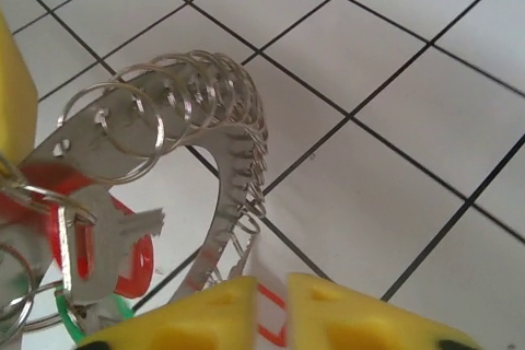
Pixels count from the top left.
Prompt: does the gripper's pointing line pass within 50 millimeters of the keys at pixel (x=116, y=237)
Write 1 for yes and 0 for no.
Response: 1

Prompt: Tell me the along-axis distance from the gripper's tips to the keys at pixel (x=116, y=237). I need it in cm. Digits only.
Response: 1.7

